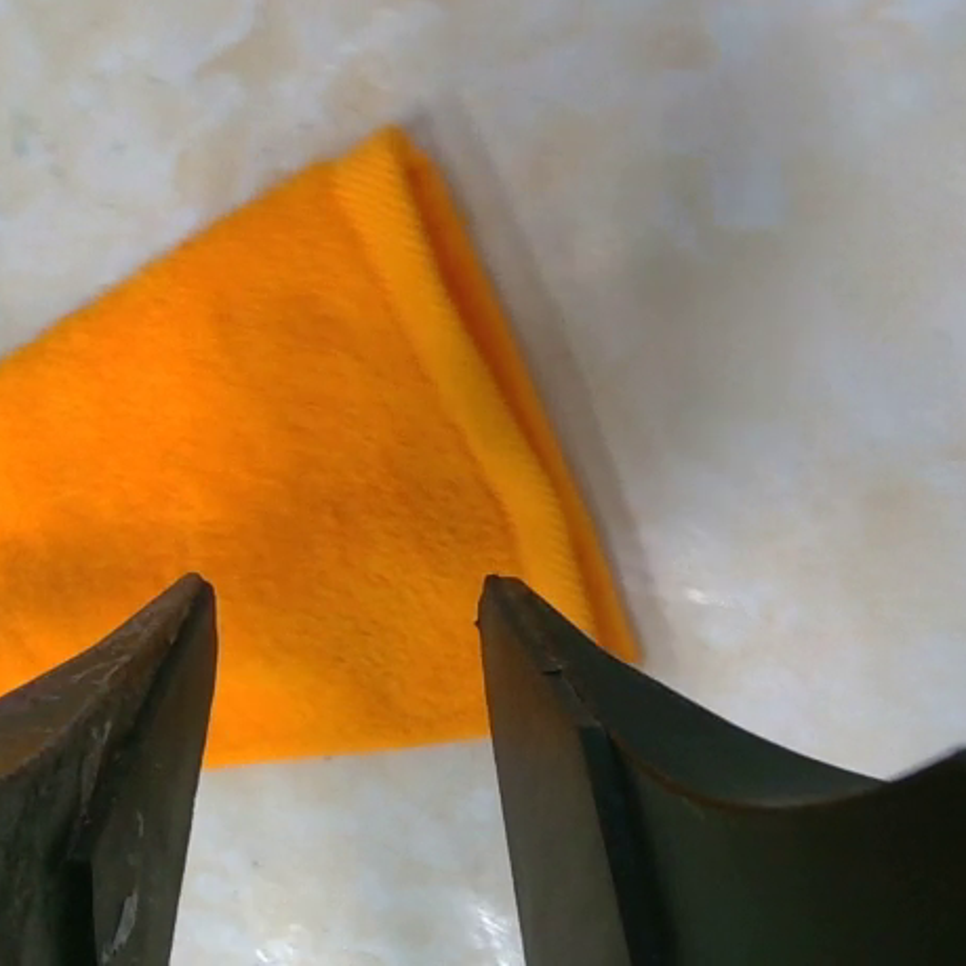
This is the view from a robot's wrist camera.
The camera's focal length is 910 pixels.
Which direction and how far sideways to align the fingertips with the orange towel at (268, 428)? Answer: Left 20 millimeters.
If the gripper moves 26 millimeters in the direction it points, is it still short of the orange towel, or not? Answer yes or no. Answer: Yes.
